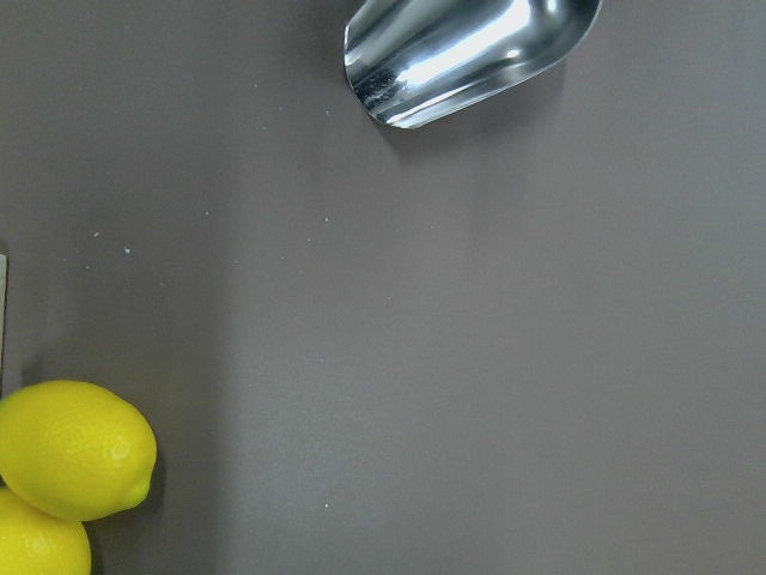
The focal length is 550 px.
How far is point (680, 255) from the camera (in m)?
0.36
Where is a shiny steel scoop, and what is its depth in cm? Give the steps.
Location: (466, 54)
Endpoints: (344, 64), (555, 64)
Span in pixels = 555 - 344 = 211 px
Real span ~ 11.9 cm
Depth = focal length * real span / span in pixels = 550 * 11.9 / 211 = 31.0 cm
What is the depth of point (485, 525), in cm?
36.7
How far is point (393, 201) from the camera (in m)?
0.34
